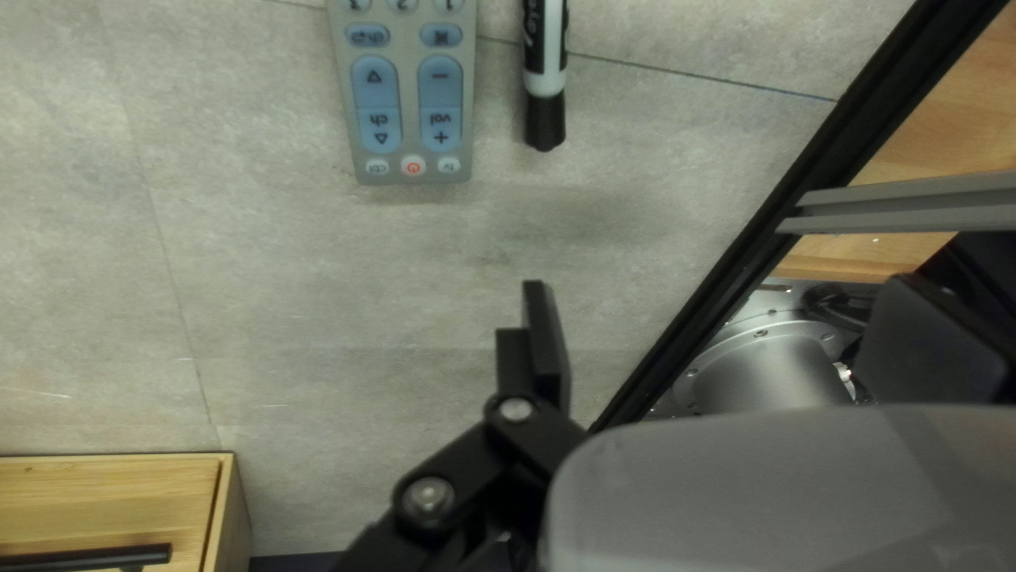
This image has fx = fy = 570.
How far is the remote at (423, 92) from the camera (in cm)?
20.0
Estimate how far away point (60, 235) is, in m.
0.26
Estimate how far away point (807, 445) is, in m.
0.08
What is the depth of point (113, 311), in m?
0.30
